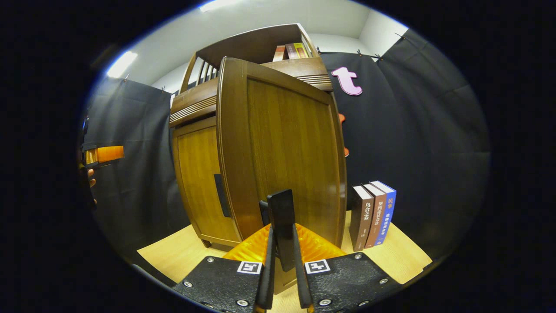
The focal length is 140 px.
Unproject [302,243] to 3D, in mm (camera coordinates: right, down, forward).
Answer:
(19, 80, 97)

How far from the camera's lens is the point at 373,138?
0.751 metres

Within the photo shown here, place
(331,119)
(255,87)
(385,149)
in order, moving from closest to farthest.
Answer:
(255,87) → (331,119) → (385,149)

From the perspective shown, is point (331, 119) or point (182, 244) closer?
point (331, 119)

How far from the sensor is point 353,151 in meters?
0.801

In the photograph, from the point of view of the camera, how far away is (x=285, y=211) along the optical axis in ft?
0.432

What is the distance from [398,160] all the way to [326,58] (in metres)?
1.040

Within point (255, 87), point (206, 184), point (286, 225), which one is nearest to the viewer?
point (286, 225)

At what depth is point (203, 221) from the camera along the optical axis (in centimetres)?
42.5

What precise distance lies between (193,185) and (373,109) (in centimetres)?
110.8

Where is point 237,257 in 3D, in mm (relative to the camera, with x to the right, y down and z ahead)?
(-31, 82, 76)

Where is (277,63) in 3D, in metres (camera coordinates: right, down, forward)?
(-0.006, -0.329, 0.323)

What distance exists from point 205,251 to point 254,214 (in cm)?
60.4

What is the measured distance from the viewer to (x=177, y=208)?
0.884m

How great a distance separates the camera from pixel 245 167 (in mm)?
155

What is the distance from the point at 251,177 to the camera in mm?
160

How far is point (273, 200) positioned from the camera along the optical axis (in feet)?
0.412

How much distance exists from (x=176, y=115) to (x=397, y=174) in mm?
1260

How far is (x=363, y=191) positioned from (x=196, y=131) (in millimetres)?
618

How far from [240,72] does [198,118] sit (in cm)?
30.6

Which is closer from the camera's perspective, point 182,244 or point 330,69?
point 182,244

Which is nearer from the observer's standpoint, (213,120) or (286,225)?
(286,225)

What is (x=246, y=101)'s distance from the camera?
0.157 meters
